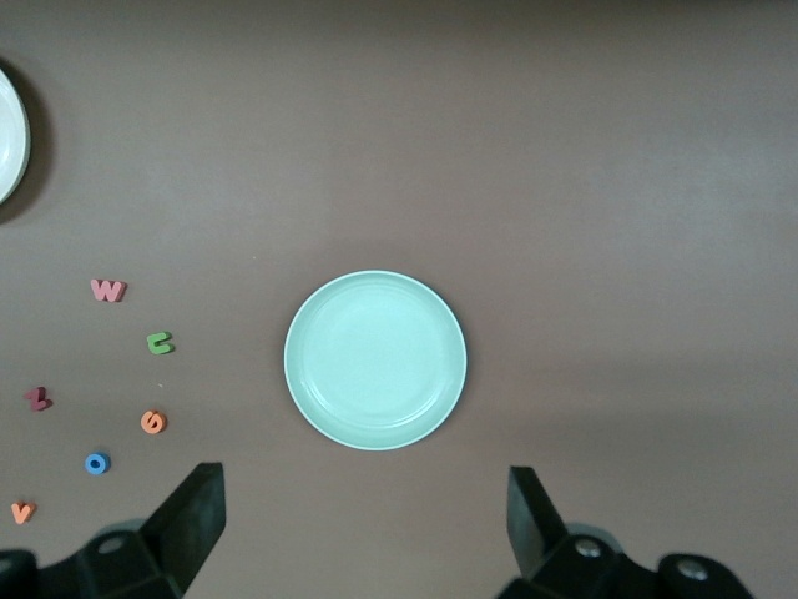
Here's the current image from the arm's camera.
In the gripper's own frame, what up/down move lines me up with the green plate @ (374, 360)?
5.0 cm down
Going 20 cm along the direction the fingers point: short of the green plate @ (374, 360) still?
yes
